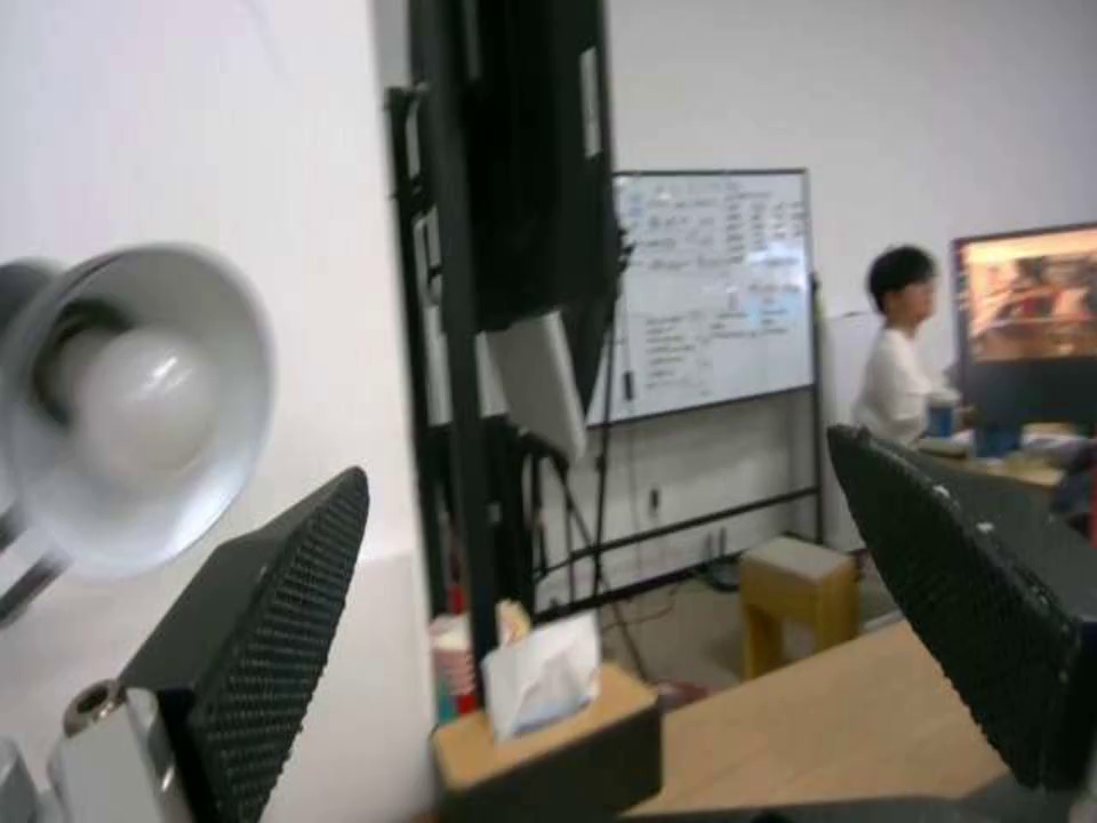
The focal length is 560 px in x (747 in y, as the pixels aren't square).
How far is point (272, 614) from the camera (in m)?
0.083
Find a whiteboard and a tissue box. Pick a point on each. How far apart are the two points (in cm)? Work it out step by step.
Whiteboard: pixel (714, 306), depth ≈ 282.1 cm
Tissue box: pixel (592, 764), depth ≈ 54.2 cm
Offset across the image ≈ 104.6 cm
Depth offset = 282.1 − 54.2 = 227.9 cm
Total distance = √(offset across the image² + depth offset²) = √(104.6² + 227.9²) = 250.8 cm
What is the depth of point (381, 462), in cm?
55.8
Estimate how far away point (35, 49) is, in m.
0.456
